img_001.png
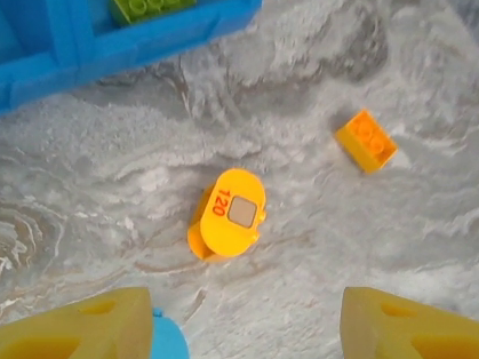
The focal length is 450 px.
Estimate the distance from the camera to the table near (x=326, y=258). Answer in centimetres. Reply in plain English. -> It's roughly 35.6 cm from the lens.
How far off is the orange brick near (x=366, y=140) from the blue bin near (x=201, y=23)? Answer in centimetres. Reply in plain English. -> 17.4 cm
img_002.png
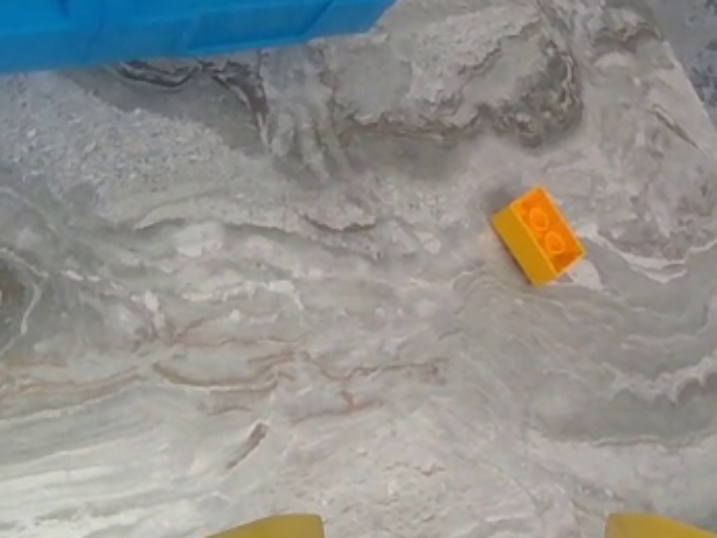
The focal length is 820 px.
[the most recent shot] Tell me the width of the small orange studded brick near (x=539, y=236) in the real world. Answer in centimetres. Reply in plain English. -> Around 3.7 cm, I'd say.
